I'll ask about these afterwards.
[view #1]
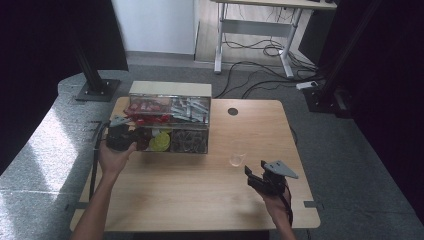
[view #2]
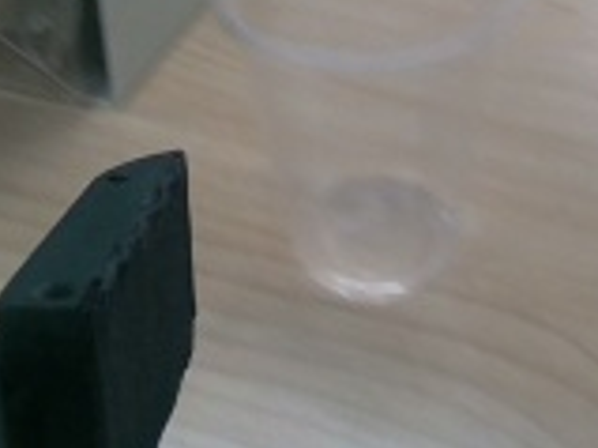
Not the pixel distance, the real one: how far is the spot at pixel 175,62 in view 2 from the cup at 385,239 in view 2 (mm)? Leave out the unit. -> 137
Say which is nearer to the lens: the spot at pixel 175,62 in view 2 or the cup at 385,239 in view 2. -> cup at 385,239 in view 2
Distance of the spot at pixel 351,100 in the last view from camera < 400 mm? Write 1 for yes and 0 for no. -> 1
